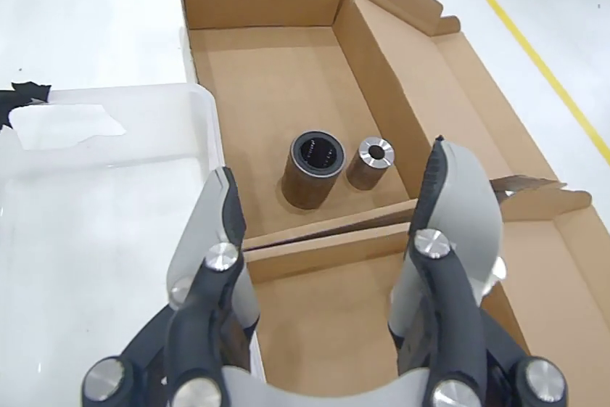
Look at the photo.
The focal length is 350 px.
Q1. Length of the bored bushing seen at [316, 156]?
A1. About 3.1 inches.

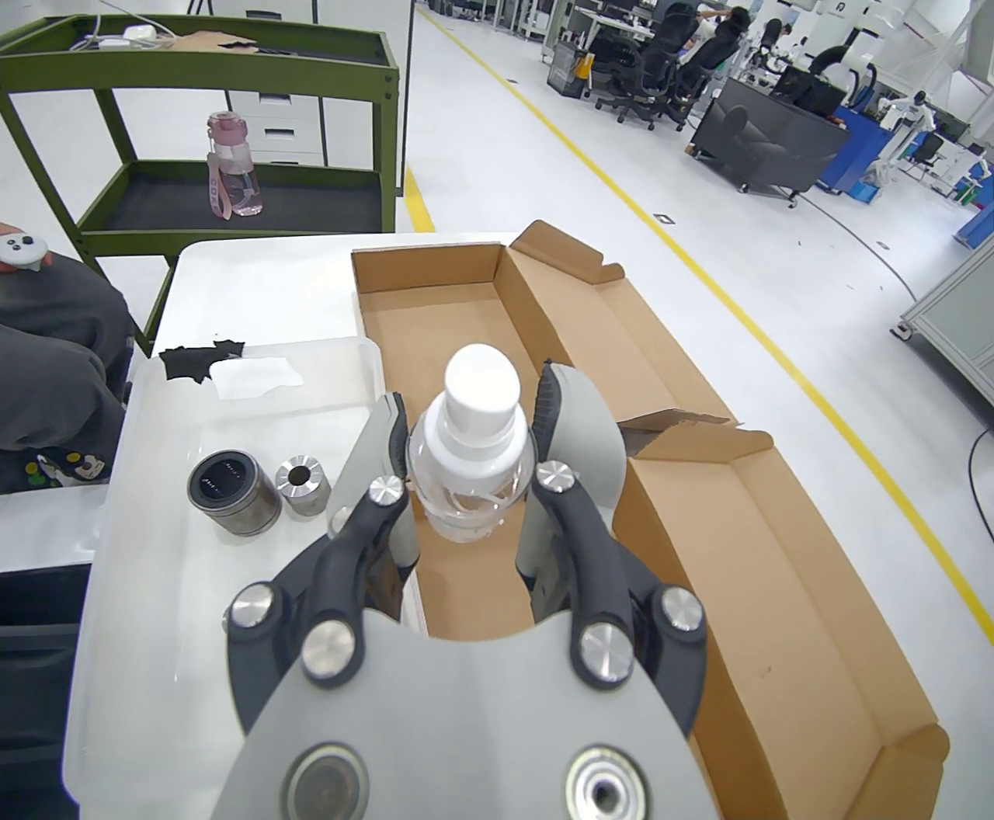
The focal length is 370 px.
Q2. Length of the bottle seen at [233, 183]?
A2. About 8.7 inches.

